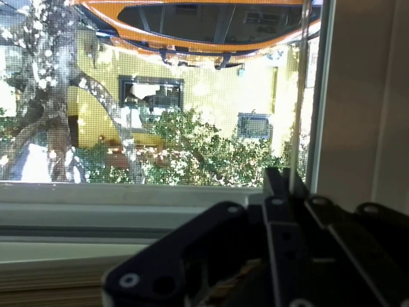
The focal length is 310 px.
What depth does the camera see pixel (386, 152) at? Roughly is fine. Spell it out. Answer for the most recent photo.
One hundred eighty millimetres
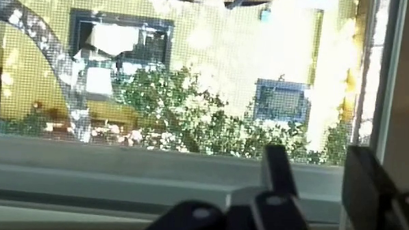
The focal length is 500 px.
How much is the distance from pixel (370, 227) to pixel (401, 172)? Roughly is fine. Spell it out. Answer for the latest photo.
Ninety-nine millimetres
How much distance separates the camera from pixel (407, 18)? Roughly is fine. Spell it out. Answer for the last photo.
Two hundred twenty millimetres
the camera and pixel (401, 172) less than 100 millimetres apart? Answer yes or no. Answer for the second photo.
No
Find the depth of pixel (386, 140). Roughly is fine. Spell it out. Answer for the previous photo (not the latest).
One hundred seventy-nine millimetres
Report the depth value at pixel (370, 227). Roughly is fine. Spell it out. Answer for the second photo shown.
One hundred thirty-eight millimetres
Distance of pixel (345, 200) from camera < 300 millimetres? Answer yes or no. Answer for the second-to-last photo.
Yes
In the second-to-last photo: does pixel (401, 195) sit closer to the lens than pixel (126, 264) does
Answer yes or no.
No
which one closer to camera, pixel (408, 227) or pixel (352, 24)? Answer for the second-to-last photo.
Pixel (408, 227)
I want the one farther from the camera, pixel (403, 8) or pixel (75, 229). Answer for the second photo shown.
Pixel (403, 8)
